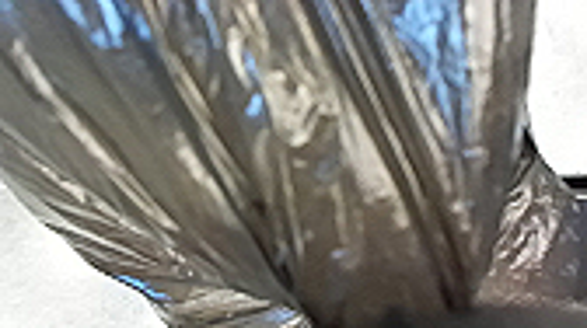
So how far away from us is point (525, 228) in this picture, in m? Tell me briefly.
Estimated at 0.126m.
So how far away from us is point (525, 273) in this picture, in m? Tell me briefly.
Estimated at 0.126m.
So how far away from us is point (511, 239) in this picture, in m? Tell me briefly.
Estimated at 0.126m.
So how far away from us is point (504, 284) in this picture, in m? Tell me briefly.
Estimated at 0.121m.
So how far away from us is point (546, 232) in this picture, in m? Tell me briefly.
Estimated at 0.128m.
